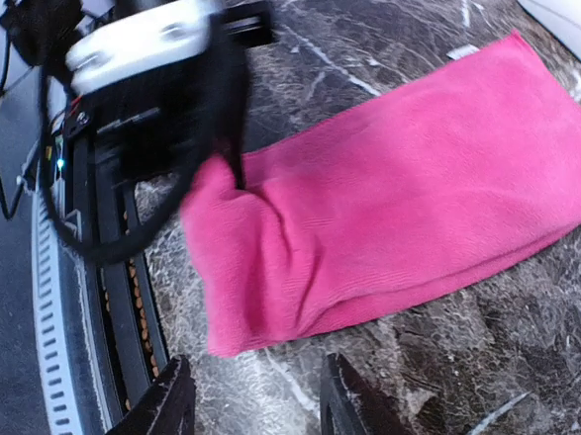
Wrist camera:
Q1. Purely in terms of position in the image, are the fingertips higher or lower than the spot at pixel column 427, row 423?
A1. The fingertips are higher in the image.

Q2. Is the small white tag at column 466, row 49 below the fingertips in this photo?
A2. No.

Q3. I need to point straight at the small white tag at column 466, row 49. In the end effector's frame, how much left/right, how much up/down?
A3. Go 17.0 centimeters to the right and 10.1 centimeters up.

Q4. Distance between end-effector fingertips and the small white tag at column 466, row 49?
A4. Looks like 27.4 centimeters.

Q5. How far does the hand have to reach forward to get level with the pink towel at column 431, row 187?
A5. Roughly 9.4 centimeters ahead of the tips.

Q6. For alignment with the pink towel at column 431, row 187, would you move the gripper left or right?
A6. Right, as far as I can tell.

